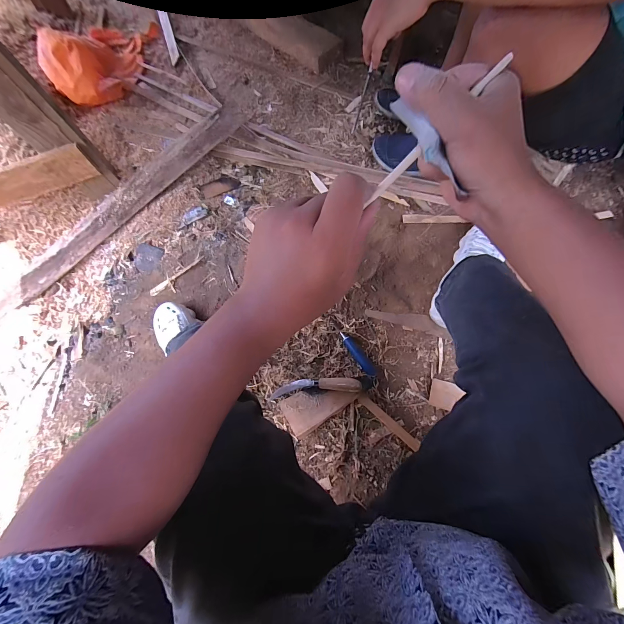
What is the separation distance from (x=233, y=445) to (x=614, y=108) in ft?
2.913

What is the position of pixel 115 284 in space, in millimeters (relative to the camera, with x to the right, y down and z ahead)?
(-608, -85, 917)

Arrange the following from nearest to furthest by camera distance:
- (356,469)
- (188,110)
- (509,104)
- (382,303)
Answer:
1. (509,104)
2. (356,469)
3. (382,303)
4. (188,110)

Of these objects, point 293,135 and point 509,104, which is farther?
point 293,135

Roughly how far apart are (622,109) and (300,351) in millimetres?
803

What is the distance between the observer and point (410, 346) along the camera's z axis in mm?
713

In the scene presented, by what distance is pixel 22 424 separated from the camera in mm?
1069

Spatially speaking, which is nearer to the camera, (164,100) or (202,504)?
(202,504)

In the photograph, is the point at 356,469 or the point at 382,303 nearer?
the point at 356,469

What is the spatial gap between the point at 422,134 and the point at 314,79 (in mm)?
1113

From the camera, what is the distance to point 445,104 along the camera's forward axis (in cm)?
20.0

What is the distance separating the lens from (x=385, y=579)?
285 millimetres

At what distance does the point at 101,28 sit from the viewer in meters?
1.320

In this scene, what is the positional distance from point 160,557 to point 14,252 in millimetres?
1363

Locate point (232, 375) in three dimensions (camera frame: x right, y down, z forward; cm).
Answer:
(-6.4, 5.1, 23.8)

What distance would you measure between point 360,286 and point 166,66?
4.094 ft

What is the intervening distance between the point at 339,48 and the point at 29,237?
4.322 feet

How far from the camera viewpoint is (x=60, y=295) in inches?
40.35

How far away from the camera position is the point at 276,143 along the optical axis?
980mm

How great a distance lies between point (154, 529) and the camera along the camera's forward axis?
8.65 inches

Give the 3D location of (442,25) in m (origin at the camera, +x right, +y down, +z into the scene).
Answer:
(0.574, -1.266, 1.308)

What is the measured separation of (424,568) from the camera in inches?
10.42

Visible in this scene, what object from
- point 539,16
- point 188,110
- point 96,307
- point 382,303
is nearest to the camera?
point 539,16
